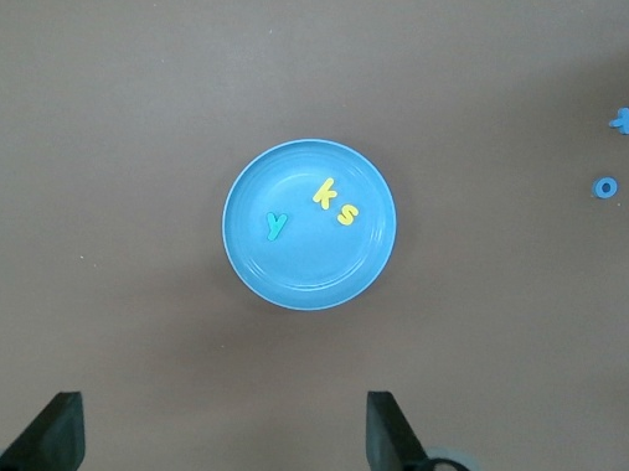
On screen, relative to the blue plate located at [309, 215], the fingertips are lower.
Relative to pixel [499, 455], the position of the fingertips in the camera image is higher.
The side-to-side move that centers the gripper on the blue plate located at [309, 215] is 2.8 inches to the right.
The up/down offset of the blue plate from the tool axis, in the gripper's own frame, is 1.3 inches up.
